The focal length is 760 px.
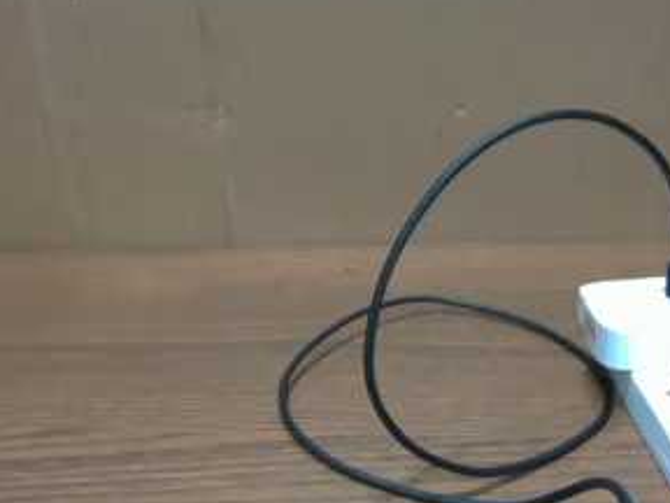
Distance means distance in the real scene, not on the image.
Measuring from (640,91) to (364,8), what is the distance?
21.3 centimetres

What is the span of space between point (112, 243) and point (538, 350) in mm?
386

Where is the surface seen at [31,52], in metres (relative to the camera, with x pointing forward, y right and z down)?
(0.609, -0.245, -0.160)

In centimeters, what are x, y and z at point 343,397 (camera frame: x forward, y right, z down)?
(43.8, 0.5, 8.5)

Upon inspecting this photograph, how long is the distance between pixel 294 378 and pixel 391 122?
233 millimetres

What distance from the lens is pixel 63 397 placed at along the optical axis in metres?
0.459

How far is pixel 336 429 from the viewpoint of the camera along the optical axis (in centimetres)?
41.1

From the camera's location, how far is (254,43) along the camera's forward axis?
1.911 ft

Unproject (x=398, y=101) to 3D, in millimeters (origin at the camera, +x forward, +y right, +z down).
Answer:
(587, 49, -115)

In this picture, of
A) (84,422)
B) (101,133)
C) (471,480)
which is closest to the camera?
(471,480)

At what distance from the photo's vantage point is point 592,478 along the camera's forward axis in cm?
34.7

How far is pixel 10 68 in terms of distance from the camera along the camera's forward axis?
616 mm

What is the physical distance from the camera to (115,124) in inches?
24.58

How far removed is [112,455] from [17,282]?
27.0cm

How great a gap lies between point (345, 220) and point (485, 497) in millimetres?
317

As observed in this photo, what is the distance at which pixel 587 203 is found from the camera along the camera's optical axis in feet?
1.969

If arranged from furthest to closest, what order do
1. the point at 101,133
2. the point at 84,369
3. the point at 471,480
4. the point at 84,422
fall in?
1. the point at 101,133
2. the point at 84,369
3. the point at 84,422
4. the point at 471,480

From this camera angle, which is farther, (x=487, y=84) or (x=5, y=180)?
(x=5, y=180)

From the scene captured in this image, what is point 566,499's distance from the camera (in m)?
0.350

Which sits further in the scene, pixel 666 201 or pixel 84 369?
pixel 666 201

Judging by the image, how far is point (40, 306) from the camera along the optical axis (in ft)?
1.880

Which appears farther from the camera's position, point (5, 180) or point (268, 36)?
point (5, 180)

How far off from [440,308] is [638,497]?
0.203 metres
